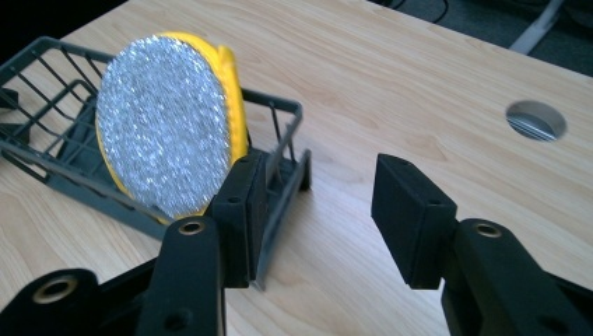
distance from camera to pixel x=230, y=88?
16.5 centimeters
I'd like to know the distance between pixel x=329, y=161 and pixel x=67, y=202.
24.5 centimeters
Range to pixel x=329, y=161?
27.6 centimeters
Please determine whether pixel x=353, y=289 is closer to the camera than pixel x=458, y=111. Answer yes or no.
yes
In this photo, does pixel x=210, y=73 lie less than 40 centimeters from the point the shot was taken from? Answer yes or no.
yes
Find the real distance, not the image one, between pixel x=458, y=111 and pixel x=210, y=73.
24.2 centimeters
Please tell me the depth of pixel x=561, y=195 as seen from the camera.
24.0 centimeters
